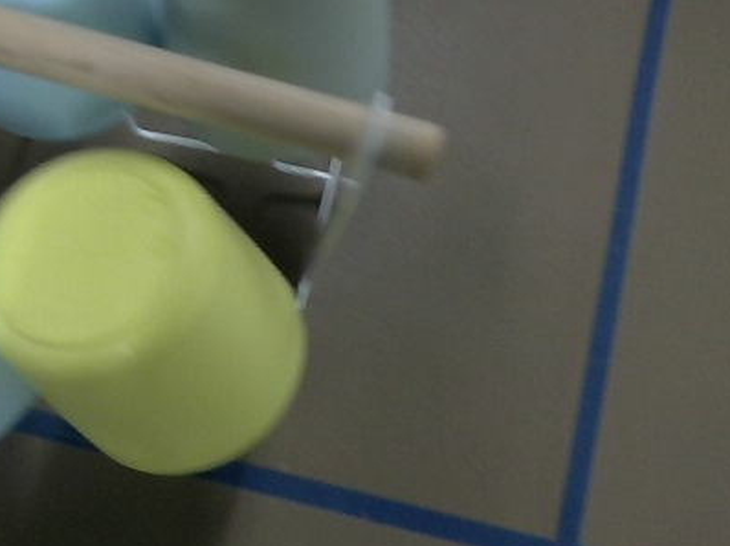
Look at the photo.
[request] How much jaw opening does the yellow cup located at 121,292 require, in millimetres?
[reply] Probably around 58 millimetres.
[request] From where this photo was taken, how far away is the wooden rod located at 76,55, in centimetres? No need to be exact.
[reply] 18 centimetres from the camera.
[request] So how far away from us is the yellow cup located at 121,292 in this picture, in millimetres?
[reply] 185 millimetres from the camera.
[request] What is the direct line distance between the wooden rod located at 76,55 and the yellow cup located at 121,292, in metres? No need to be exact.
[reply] roughly 0.05 metres
